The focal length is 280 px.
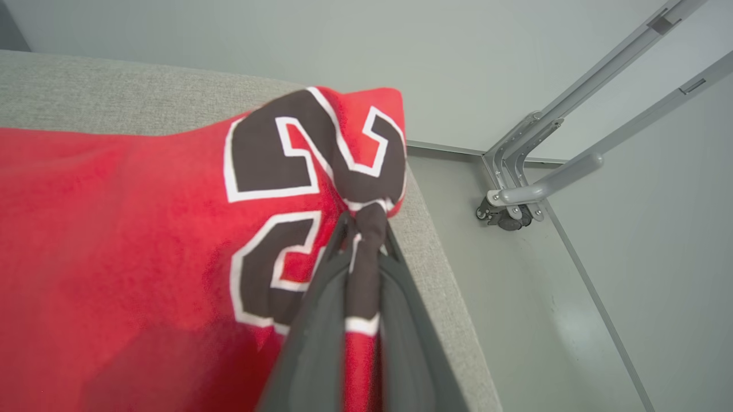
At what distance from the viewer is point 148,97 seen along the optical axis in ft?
0.549

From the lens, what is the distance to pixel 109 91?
0.525 ft

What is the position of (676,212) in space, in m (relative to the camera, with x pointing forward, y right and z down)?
(0.455, 0.539, 0.017)

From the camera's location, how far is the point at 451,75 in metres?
0.531

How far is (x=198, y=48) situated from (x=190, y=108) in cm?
31.6

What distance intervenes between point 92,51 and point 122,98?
0.356m

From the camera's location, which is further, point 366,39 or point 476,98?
point 476,98

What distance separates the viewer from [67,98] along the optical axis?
0.146 metres

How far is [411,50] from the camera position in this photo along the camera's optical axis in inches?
18.68

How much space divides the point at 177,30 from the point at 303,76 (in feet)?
0.616

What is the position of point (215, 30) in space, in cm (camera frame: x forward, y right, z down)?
(39.0, -21.1, -24.4)

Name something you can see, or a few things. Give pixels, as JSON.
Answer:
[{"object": "pale floor", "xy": [544, 320]}, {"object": "garment", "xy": [143, 229]}]

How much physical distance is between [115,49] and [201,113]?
1.184ft

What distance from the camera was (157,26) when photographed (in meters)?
0.367

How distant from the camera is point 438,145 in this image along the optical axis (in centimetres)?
71.0

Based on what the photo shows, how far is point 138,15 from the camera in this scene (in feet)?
1.149

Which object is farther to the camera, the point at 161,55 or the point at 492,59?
the point at 492,59

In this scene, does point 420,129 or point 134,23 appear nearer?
point 134,23
